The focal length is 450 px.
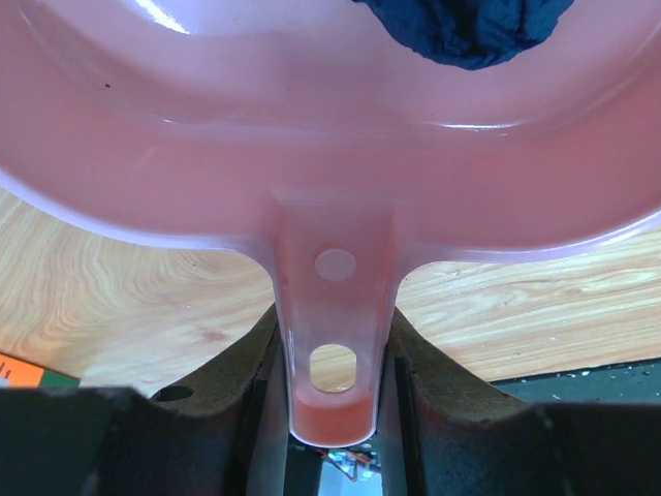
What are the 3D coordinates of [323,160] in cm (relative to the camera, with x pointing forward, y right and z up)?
(10.1, -0.1, 2.0)

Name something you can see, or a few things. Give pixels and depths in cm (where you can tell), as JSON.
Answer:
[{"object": "pan", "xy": [203, 135], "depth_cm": 10.2}, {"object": "handle", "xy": [334, 342]}, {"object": "dark navy paper scrap", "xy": [467, 27], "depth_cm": 8.4}]

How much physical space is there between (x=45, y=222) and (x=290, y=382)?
138mm

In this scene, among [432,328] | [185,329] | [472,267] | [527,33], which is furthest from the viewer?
[185,329]

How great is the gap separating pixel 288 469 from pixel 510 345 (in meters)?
0.234

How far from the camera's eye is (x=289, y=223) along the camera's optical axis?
3.70 inches

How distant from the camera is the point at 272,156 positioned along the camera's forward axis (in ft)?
0.332

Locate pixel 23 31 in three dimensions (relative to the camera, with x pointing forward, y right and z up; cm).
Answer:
(8.8, -6.0, 4.2)

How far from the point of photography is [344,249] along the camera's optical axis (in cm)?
9.3

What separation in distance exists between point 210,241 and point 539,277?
0.129 m

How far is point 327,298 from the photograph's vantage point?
0.097 metres

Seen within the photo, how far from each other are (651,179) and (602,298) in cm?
11.4

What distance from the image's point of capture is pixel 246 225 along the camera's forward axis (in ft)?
0.310

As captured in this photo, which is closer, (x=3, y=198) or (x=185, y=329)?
(x=3, y=198)

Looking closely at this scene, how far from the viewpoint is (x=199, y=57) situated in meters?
0.098

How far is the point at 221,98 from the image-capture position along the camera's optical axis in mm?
102

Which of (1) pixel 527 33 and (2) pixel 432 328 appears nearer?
(1) pixel 527 33

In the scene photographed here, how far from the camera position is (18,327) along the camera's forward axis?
292 millimetres
